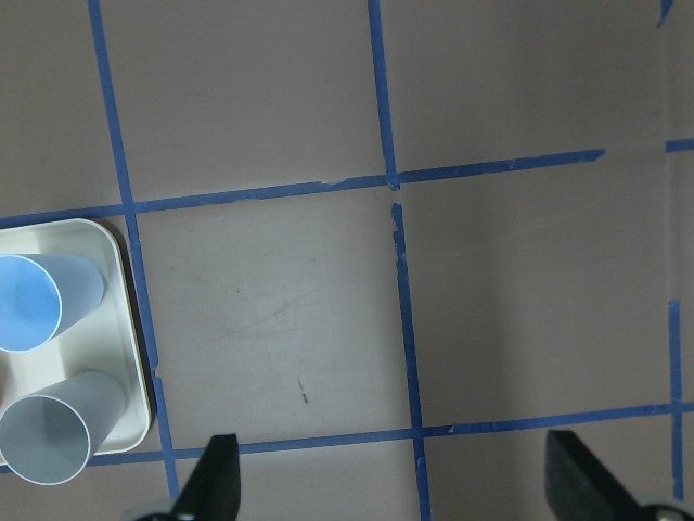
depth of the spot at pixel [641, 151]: 43.5cm
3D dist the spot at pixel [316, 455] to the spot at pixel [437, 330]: 16.7cm
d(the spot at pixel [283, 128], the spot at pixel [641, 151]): 31.1cm
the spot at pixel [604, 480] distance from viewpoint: 11.7cm
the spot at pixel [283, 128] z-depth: 44.0cm
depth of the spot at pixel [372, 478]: 48.2cm
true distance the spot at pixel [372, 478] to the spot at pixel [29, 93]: 46.9cm
